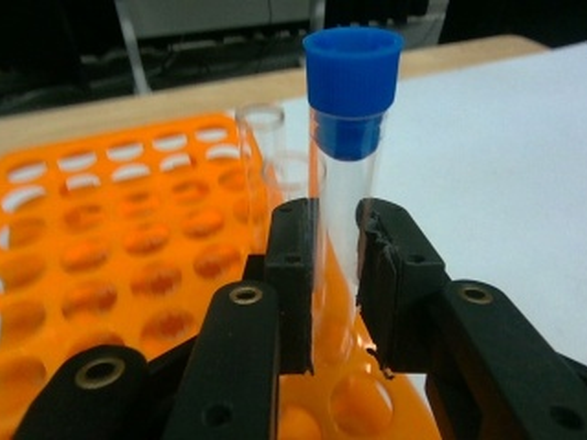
Getting the blue-capped tube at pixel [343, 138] to the orange plastic rack at pixel [110, 244] means moving it which way on screen, right or left?
(1) right (2) left
2
relative to the blue cap at pixel [351, 52], is the orange plastic rack at pixel [110, 244] left or right in the picture?
(1) right (2) left
2
To reach the blue-capped tube, which vertical direction in the picture must the blue cap at pixel [351, 52] travel?
(1) down (2) up
1
depth check: moving the blue cap at pixel [351, 52] to the orange plastic rack at pixel [110, 244], does it go closer to the camera or farther from it?
(1) farther (2) closer
1
